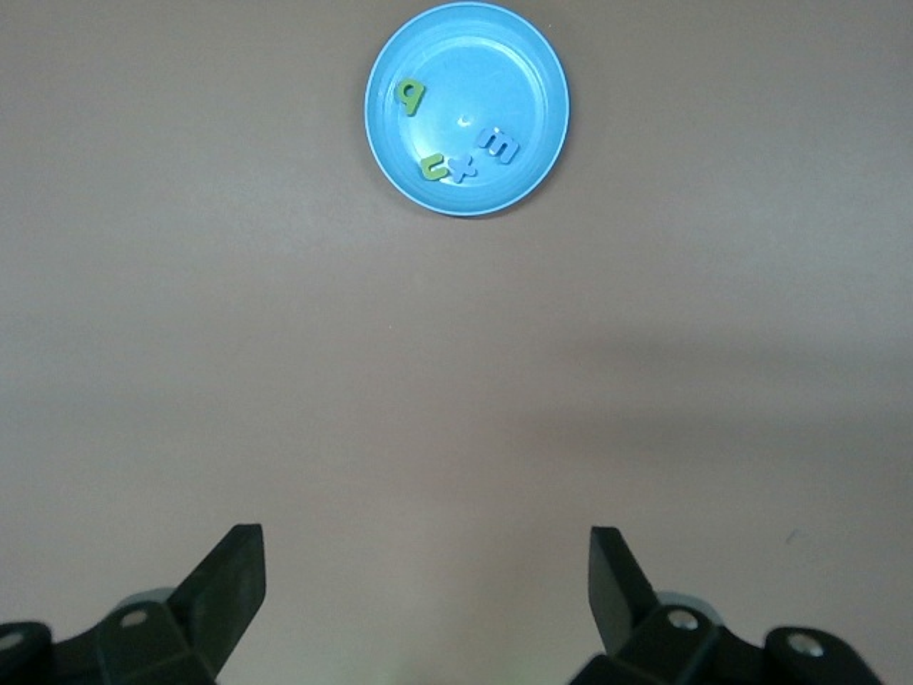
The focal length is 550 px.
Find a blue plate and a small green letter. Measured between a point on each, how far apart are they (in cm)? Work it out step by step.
Blue plate: at (467, 103), depth ≈ 55.6 cm
Small green letter: at (410, 92), depth ≈ 55.3 cm
Difference in the image plane ≈ 5.8 cm
Depth difference = 55.6 − 55.3 = 0.3 cm
Distance = √(difference in the image plane² + depth difference²) = √(5.8² + 0.3²) = 5.8 cm
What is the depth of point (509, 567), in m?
0.63
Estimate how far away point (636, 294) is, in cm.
57.9
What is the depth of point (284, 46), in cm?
56.0
